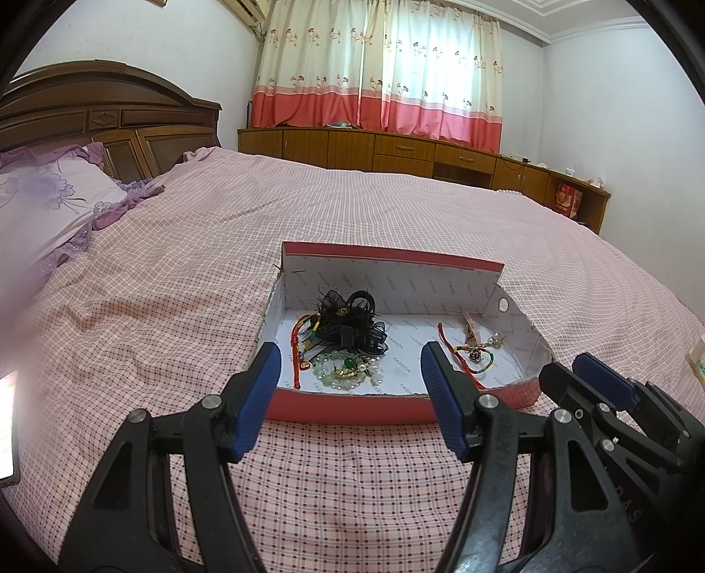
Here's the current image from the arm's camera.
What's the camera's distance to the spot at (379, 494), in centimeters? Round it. approx. 14 centimeters
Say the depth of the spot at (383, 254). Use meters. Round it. approx. 0.30 meters
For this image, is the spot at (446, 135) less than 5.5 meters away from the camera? yep
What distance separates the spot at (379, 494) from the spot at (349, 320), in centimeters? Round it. approx. 16 centimeters
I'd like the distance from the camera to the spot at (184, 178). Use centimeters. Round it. approx. 68 centimeters
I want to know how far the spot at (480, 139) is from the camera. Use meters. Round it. approx. 2.12 meters
